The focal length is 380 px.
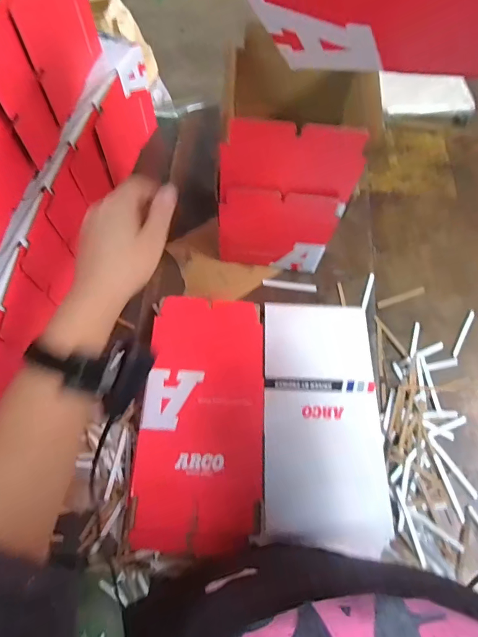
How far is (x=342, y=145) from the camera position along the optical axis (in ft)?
1.33

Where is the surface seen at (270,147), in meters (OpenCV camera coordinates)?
(0.036, -0.195, 0.421)

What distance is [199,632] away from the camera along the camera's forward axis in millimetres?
436

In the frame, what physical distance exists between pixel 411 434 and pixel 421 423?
23mm

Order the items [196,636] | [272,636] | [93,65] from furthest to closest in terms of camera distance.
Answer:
[93,65], [196,636], [272,636]

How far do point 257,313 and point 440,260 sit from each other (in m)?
0.37

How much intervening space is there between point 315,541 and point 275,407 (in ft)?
0.57

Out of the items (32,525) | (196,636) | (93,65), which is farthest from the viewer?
(93,65)

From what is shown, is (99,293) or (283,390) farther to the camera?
(283,390)

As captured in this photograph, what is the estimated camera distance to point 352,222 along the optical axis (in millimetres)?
710

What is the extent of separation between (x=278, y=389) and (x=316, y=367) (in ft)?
0.23

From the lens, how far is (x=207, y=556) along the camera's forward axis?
489 millimetres

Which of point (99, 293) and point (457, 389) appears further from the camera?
point (457, 389)

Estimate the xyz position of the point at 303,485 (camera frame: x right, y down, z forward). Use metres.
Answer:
(0.087, 0.225, 0.522)

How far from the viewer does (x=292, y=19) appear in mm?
260

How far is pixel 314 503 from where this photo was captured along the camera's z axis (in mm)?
515

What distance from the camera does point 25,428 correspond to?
0.924 ft

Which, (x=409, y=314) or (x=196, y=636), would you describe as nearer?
(x=196, y=636)

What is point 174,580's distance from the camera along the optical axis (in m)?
0.45

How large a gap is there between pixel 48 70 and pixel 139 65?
0.763 feet

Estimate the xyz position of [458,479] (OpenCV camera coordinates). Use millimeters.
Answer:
(315, 230, 558)

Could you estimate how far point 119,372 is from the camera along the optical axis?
32.3cm
